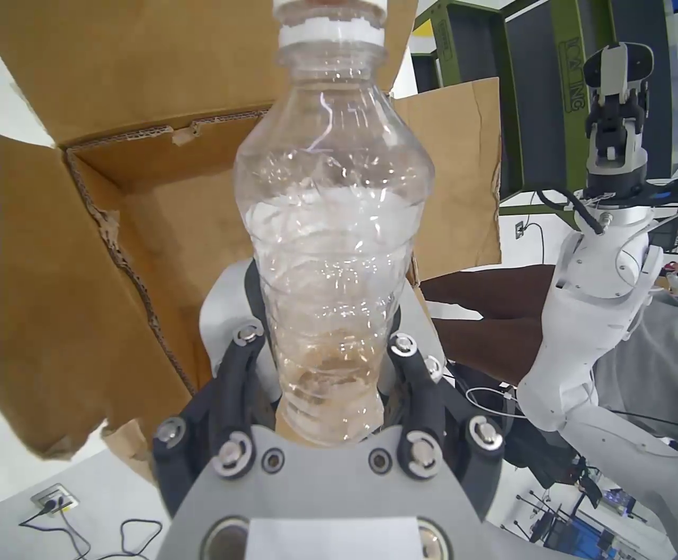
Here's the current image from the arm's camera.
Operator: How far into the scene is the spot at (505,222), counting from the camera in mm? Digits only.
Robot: 1771
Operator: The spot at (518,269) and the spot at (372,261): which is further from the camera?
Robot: spot at (518,269)
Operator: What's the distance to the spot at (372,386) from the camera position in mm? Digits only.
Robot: 109
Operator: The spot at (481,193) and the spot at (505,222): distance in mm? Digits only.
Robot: 1833
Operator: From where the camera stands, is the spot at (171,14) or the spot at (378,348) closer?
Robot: spot at (378,348)
